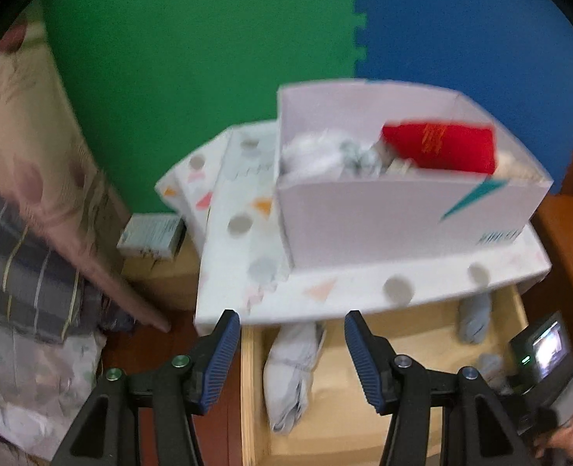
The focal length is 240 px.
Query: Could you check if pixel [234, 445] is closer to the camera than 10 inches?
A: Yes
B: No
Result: B
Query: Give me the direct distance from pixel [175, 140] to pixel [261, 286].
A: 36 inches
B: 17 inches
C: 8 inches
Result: B
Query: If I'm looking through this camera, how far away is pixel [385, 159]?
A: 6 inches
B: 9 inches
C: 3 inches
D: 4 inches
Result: B
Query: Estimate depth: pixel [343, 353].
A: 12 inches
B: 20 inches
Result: A
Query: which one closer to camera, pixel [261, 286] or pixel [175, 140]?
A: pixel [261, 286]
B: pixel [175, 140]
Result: A
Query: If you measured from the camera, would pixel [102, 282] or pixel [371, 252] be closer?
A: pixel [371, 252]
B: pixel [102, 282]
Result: A
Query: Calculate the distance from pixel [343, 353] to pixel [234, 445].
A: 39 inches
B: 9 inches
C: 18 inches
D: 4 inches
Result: C
